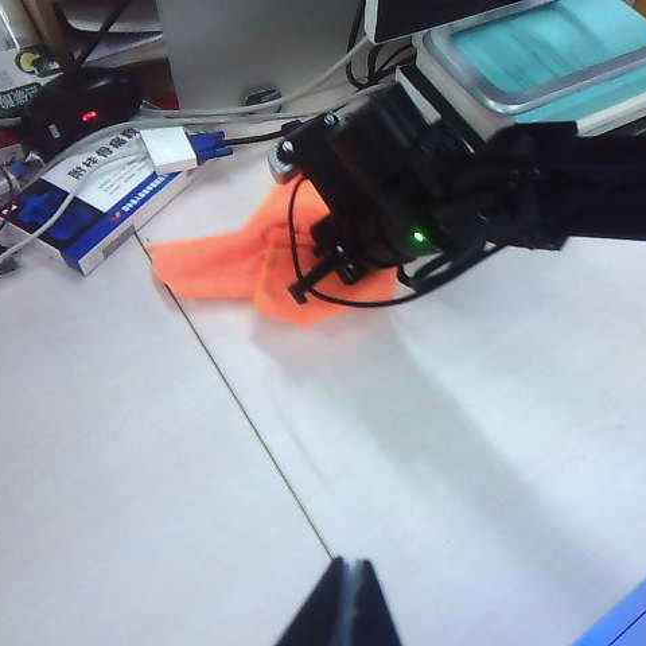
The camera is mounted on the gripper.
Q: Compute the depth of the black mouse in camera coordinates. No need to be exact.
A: Roughly 573 mm.
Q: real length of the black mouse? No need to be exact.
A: Somewhere around 113 mm.
